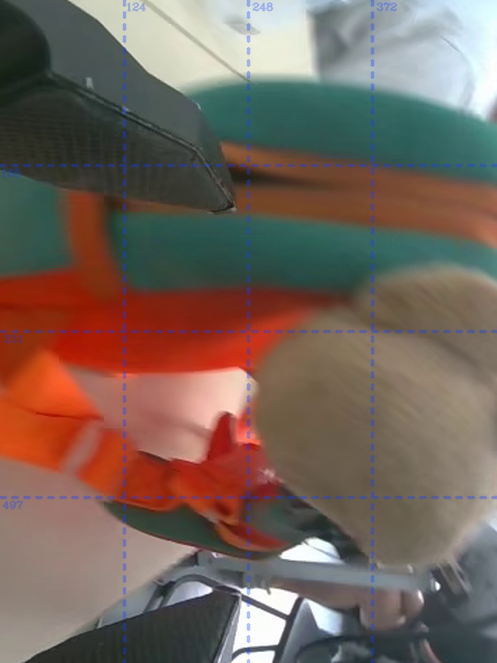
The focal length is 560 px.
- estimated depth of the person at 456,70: 82.4 cm
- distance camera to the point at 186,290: 17.2 cm
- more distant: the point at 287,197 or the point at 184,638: The point at 287,197
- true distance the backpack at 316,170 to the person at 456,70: 80.3 cm
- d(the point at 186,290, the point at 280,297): 3.2 cm
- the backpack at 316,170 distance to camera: 16.1 cm
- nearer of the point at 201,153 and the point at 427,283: The point at 201,153
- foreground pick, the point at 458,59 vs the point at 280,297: The point at 280,297
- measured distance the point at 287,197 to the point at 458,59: 81.3 cm
